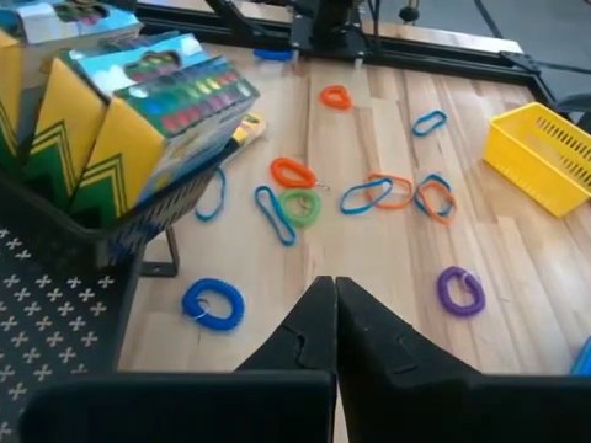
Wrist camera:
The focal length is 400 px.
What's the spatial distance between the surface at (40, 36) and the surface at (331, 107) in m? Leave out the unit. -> 0.454
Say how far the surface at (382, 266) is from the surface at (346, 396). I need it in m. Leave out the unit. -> 0.333
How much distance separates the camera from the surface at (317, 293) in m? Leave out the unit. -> 0.092
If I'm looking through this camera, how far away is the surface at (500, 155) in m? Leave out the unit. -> 0.512
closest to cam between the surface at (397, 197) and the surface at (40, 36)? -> surface at (40, 36)
